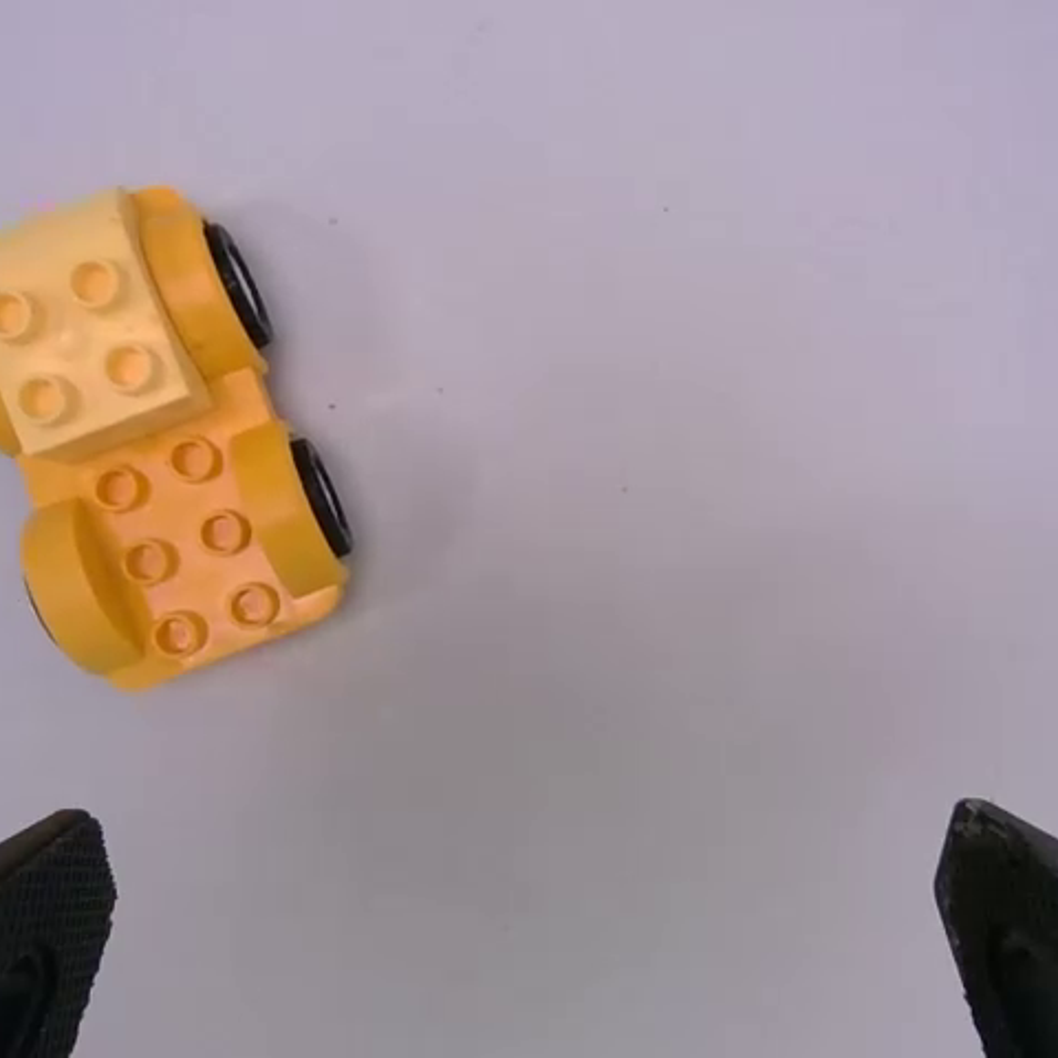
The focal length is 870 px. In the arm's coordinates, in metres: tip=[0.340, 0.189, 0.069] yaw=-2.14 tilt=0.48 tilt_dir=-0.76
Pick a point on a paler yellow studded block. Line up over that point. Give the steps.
Paler yellow studded block: at (100, 331)
Spot straight below the gripper: (480, 699)
Error right in the picture ≈ -0.069 m
Error up in the picture ≈ 0.074 m
Picture right, in the arm's axes = (cos(yaw), sin(yaw)) = (cos(-2.14), sin(-2.14)) = (-0.539, -0.842)
Picture up, in the arm's axes = (-sin(yaw), cos(yaw)) = (0.842, -0.539)
Move = error right × picture right + error up × picture up = -0.069 × (-0.539, -0.842) + 0.074 × (0.842, -0.539) = (0.099, 0.018) m
Goal = tip + move = (0.340, 0.189) + (0.099, 0.018) = (0.439, 0.207) m
Length of the move = √(0.099² + 0.018²) = 0.101 m
Lined up already (within 0.02 m)? 0.101 ≥ 0.02, so no
